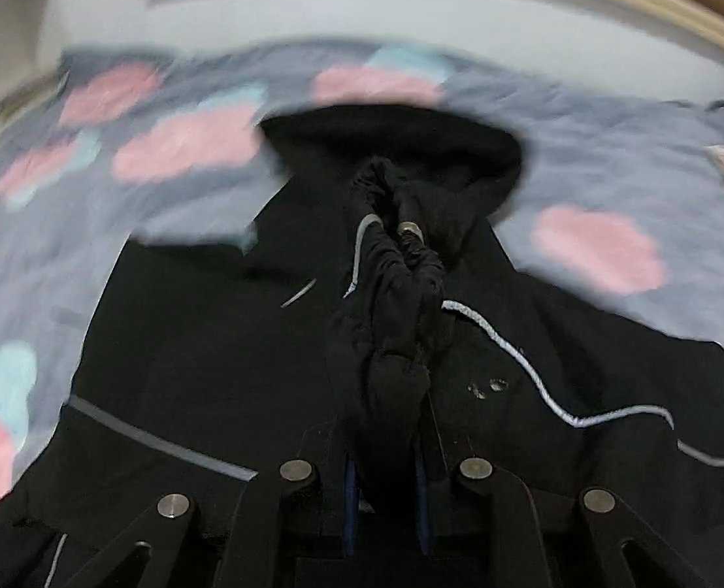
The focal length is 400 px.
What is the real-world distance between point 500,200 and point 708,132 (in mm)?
607

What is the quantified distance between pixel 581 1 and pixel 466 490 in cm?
83.6

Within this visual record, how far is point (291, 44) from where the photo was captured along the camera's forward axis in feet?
2.320

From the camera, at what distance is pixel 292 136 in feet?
1.368

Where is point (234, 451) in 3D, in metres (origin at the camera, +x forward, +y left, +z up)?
(0.228, 0.080, -0.098)

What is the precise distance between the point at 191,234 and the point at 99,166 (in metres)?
0.281

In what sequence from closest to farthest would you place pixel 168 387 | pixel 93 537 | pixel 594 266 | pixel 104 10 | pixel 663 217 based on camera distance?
pixel 93 537, pixel 168 387, pixel 594 266, pixel 663 217, pixel 104 10

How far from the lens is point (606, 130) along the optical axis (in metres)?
0.539

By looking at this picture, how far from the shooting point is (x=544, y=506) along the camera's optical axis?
0.226 ft

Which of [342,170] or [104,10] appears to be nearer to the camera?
[342,170]

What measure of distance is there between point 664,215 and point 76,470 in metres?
0.665

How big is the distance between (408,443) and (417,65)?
0.735m

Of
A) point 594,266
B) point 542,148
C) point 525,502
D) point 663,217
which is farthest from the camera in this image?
point 542,148

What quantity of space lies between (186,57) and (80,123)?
0.291 meters

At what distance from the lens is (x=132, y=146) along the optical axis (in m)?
0.523

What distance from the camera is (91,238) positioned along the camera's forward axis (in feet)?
1.293

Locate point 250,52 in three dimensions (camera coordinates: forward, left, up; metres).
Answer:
(0.722, 0.243, 0.508)

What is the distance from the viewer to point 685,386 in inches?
9.33

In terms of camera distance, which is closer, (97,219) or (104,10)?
(97,219)

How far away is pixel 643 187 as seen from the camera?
0.451m

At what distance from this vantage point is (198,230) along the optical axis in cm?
39.6

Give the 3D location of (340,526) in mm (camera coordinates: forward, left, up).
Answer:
(68, 5, -44)

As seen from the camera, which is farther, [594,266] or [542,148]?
[542,148]
